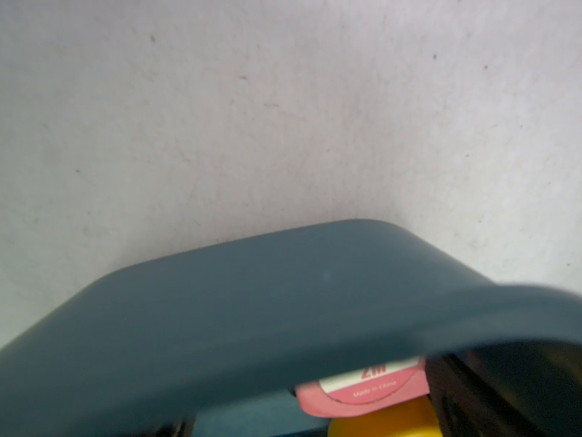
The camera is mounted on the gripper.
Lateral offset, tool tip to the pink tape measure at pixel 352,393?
I'd say 0.7 inches right.

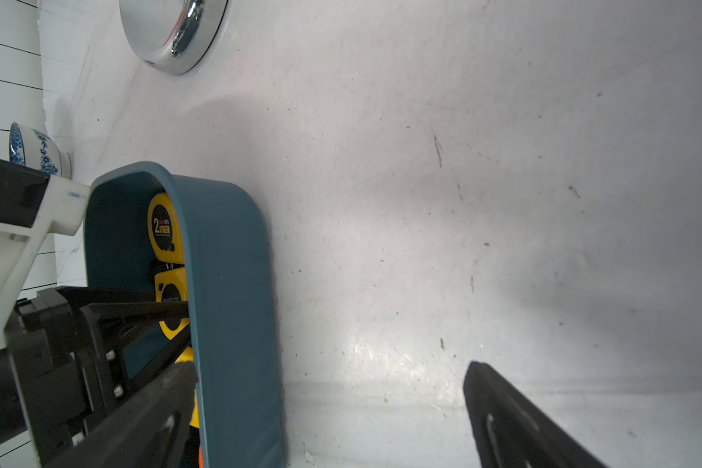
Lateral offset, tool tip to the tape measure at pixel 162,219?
I'd say 5.5 inches left.

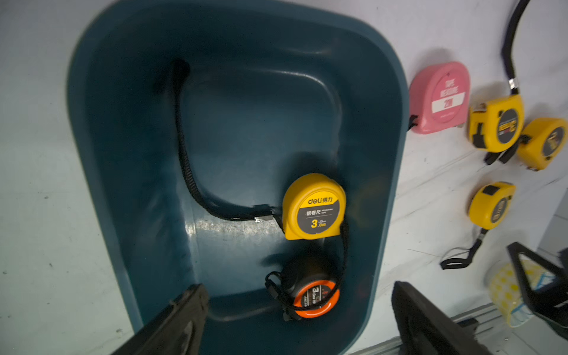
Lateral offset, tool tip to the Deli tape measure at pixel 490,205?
I'd say 10.4 inches right.

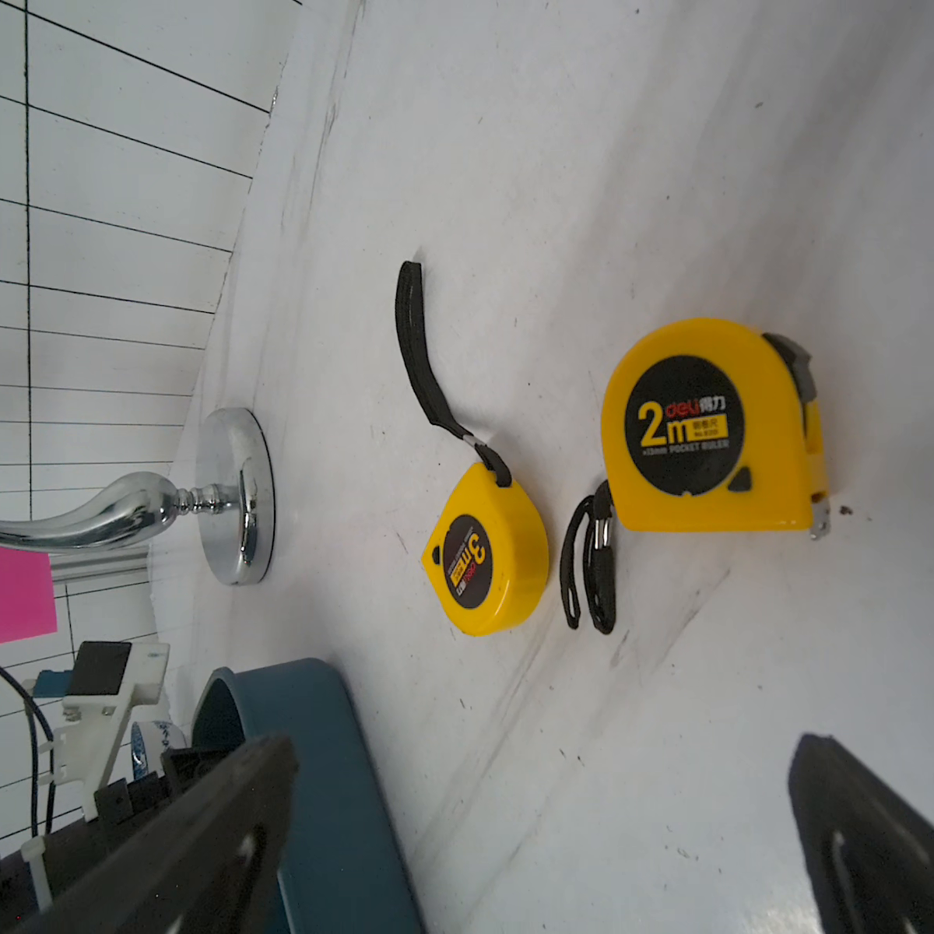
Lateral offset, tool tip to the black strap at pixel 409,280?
I'd say 2.7 inches left.

